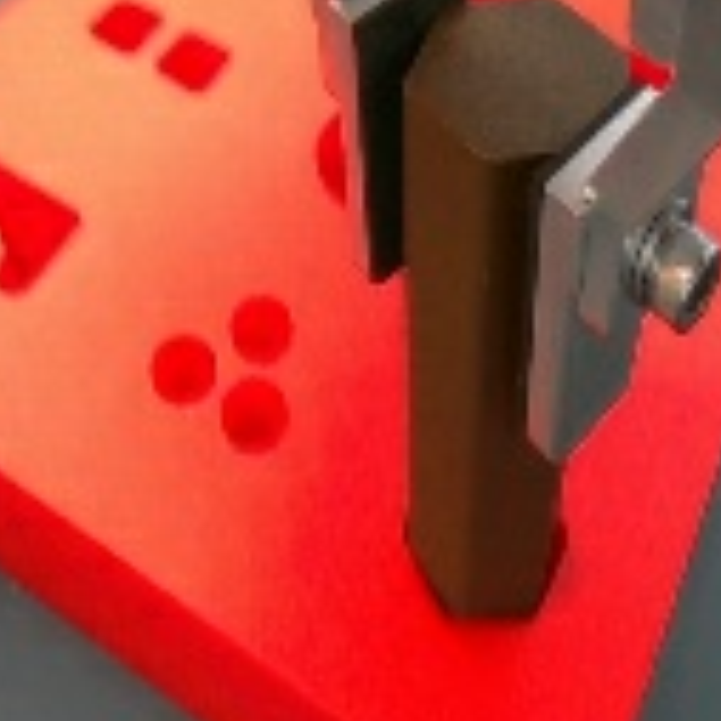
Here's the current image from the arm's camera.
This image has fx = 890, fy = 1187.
Query: Of the surface at (70, 99) and the surface at (241, 712), which has the smaller depth?
Result: surface at (241, 712)
Query: camera to the surface at (292, 383) distance pls
I need it in millimetres. No need to be exact. Just the number.
Result: 212
Query: If you measured straight from the surface at (627, 672) to the surface at (70, 99) with a ruler, what would you get (millimetres)? No need to be exact. Just the number.
Result: 192
